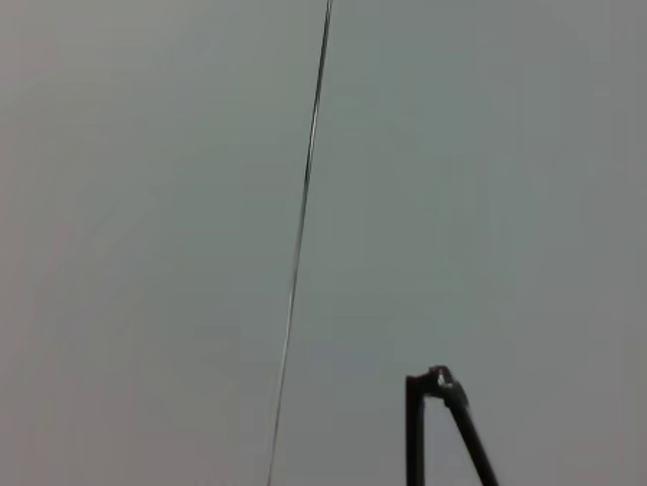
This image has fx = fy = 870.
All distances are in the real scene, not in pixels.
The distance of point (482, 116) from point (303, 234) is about 18.1cm.
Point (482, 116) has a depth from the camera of 71.2cm.
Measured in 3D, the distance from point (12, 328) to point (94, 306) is 5.6cm.
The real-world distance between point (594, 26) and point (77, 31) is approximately 42.9cm.
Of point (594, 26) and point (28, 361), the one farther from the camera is point (594, 26).
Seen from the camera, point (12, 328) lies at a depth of 62.2cm.
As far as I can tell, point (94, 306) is 63.9cm from the camera.
